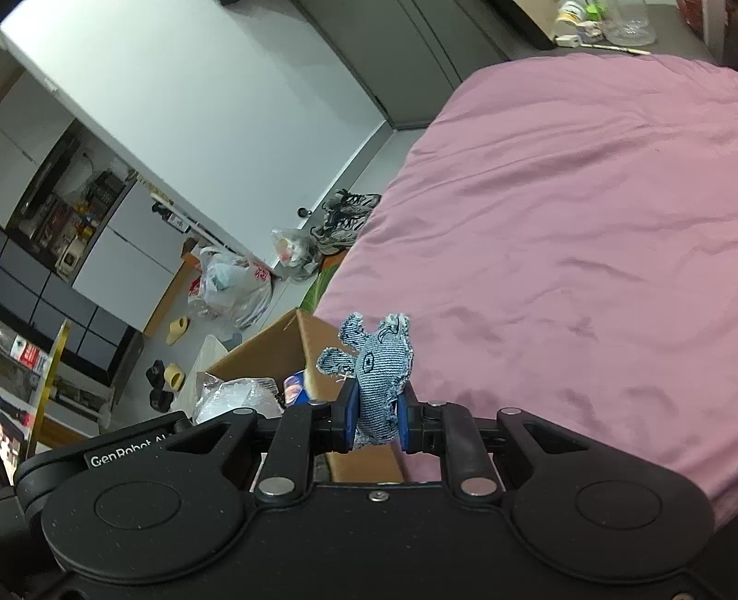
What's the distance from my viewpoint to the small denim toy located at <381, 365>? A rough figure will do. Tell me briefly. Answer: 13 centimetres from the camera.
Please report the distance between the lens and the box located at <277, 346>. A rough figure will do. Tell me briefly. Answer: Looks like 31 centimetres.
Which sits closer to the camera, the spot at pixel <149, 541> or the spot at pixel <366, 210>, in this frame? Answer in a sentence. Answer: The spot at pixel <149, 541> is in front.
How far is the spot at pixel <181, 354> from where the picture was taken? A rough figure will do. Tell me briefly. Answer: Around 162 centimetres.
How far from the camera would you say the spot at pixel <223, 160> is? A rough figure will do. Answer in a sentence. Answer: I'd say 108 centimetres.
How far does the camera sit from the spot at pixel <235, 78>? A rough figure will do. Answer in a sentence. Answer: I'd estimate 99 centimetres.
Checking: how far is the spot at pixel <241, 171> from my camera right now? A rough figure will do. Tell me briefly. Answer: Depth: 113 centimetres.
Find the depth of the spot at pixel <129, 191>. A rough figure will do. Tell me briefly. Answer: 171 centimetres from the camera.
